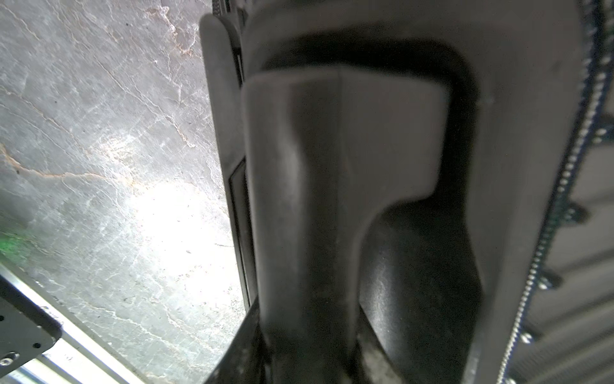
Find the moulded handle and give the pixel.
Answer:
(331,165)

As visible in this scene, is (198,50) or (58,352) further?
(58,352)

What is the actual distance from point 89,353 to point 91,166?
0.196 metres

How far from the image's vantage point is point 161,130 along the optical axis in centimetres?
20.7

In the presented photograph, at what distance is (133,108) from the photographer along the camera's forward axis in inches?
7.74

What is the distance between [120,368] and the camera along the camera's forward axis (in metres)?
0.249

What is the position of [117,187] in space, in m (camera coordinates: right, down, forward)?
(-0.182, 0.001, 0.207)

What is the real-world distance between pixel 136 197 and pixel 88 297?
0.113m

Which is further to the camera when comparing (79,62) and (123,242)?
(123,242)

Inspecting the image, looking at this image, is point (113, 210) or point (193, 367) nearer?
point (113, 210)

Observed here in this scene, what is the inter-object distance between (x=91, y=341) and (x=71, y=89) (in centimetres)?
24.2

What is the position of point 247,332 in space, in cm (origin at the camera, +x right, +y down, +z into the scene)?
(-1.9, 4.5, 7.1)

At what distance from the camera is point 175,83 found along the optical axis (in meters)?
0.201

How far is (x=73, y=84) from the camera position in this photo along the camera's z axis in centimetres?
18.1

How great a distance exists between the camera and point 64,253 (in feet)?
0.678

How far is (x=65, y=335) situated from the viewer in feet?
0.733

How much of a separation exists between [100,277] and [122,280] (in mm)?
19

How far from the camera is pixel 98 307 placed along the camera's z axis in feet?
0.744
